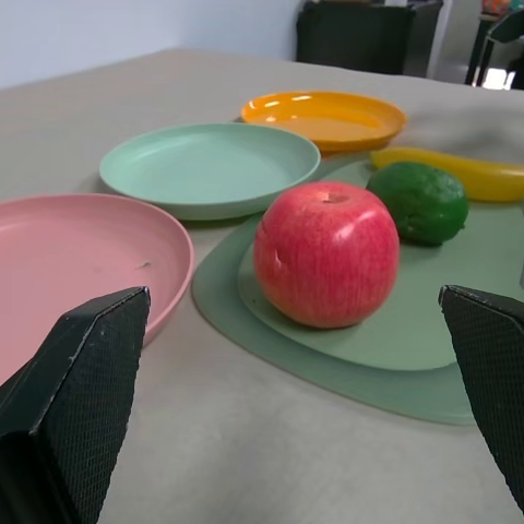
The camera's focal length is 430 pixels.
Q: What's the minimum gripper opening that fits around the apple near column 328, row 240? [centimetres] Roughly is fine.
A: I'd estimate 7 cm.
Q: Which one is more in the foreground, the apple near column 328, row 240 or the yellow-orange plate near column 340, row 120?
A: The apple is closest.
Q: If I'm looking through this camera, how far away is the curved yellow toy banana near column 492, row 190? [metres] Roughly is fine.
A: Roughly 0.34 m.
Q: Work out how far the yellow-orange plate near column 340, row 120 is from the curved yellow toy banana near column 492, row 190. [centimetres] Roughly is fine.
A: About 25 cm.
